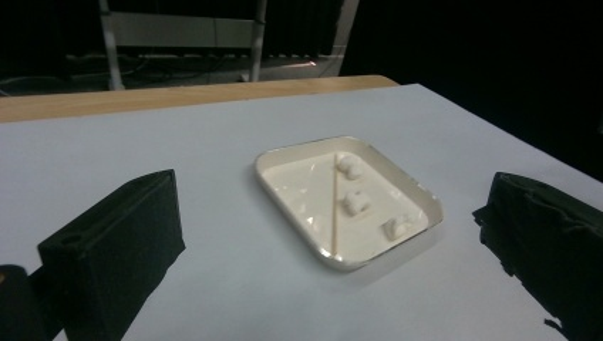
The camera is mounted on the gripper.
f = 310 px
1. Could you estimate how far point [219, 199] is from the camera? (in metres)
~0.277 m
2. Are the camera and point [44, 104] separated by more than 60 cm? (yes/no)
no
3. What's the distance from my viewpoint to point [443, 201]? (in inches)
~13.5 in
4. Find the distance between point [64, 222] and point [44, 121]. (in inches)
~6.0 in
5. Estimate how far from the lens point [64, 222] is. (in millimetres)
~228 mm
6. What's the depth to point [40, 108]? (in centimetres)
~36.1 cm
